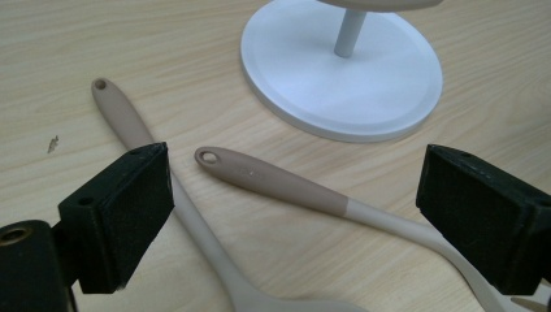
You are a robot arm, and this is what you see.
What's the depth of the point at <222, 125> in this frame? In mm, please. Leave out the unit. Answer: 243
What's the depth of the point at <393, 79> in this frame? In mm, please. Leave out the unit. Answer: 281
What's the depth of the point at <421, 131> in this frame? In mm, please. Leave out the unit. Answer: 264
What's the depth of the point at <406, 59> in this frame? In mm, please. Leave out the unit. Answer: 298
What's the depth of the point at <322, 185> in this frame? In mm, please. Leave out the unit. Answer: 224
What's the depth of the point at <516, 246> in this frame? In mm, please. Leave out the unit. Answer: 65
